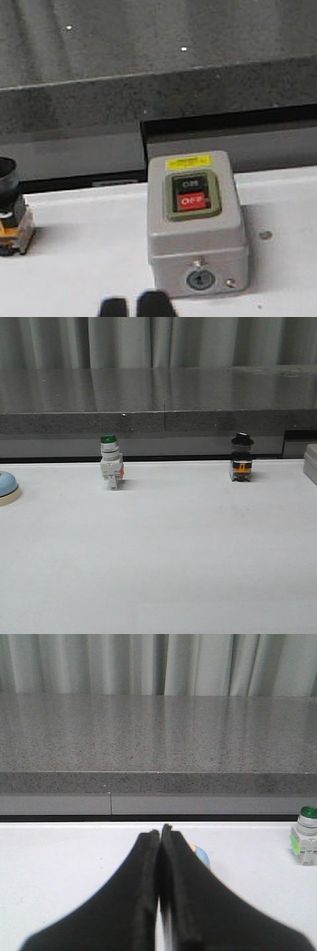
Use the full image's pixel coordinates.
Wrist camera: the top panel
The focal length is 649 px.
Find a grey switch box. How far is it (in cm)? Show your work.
Pixel: (197, 226)
Edge pixels: (146, 226), (245, 222)
Span in pixels = √((245 - 146)² + (226 - 222)²) = 99 px
Real span ≈ 5.8 cm
Depth = focal length · real span / span in pixels = 649 · 5.8 / 99 = 38.0 cm
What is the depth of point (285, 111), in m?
0.513
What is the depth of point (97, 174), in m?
0.545
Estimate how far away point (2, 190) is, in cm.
44.1
